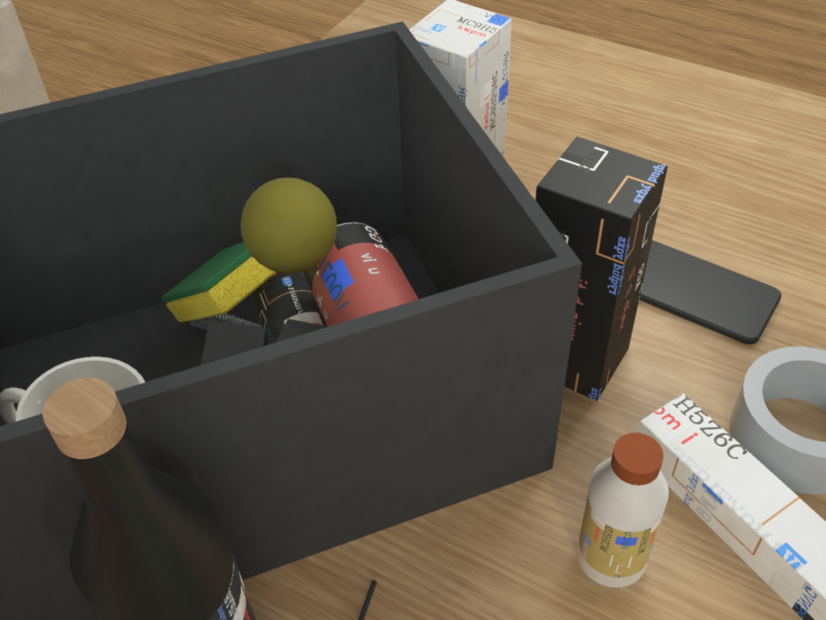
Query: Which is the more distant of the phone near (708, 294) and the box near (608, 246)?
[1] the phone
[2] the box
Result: 1
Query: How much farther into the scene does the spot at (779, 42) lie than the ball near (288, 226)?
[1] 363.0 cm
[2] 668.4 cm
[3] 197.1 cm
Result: 3
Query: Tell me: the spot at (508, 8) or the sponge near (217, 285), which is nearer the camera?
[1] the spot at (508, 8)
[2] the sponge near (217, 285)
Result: 2
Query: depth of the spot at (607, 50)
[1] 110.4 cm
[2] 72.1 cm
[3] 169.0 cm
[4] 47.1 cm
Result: 1
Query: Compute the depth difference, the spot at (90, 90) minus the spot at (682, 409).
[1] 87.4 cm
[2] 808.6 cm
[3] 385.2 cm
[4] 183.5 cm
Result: 4
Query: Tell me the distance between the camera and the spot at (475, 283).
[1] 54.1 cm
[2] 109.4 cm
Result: 1
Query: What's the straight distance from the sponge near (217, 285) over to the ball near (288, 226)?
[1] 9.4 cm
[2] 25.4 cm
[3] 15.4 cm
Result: 1
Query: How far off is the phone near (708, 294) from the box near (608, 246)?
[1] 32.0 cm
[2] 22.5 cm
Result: 2
